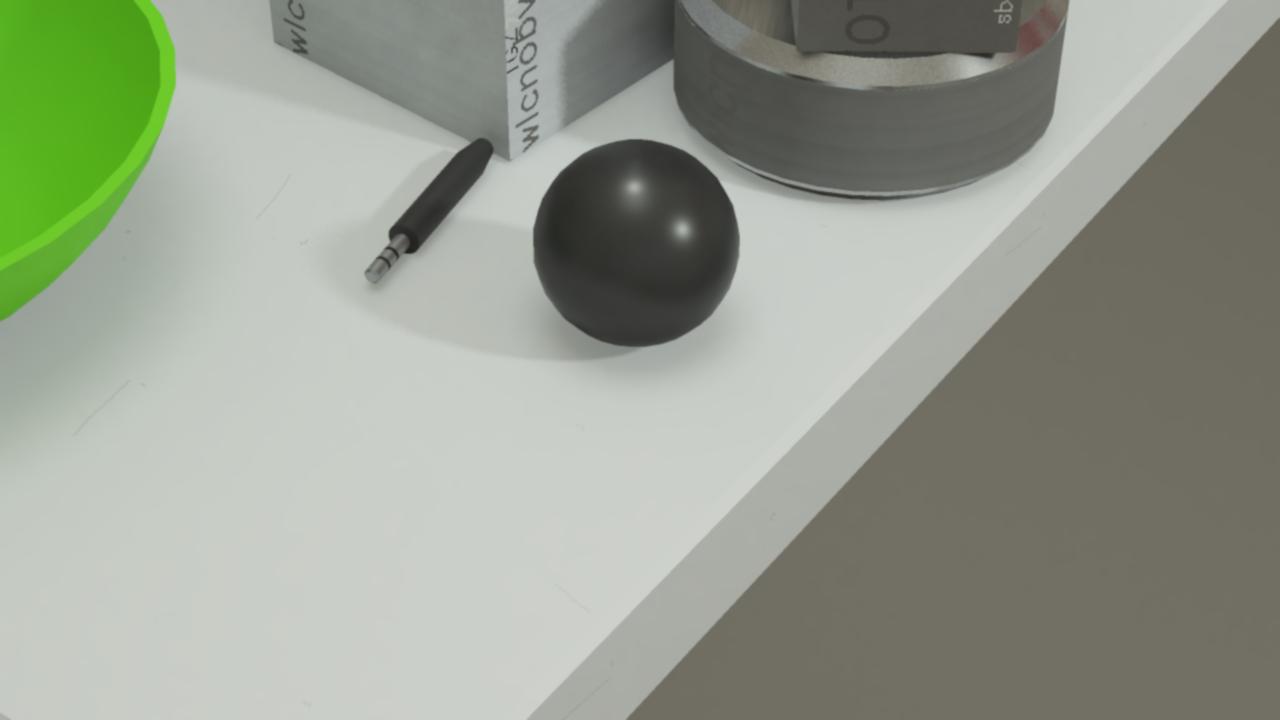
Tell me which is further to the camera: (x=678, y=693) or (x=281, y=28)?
(x=678, y=693)

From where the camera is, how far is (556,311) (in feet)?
1.500

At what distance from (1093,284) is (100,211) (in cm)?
158.5

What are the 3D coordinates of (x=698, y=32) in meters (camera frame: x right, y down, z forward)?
(0.012, -0.069, 0.483)

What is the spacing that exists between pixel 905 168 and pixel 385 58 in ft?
0.389

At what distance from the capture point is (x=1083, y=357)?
1.853m

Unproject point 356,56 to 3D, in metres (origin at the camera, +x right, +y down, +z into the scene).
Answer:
(-0.063, -0.068, 0.515)

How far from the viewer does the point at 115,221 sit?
0.480m

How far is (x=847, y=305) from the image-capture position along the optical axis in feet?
1.507

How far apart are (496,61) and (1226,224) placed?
5.272 feet

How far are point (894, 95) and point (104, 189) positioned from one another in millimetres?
158

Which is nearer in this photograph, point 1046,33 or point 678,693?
point 1046,33

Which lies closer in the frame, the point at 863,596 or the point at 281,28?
the point at 281,28

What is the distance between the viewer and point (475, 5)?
47.8 cm

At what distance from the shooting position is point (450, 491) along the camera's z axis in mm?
416

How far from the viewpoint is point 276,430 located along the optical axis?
429 mm

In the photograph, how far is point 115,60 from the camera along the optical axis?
474 mm

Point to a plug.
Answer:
(432, 206)
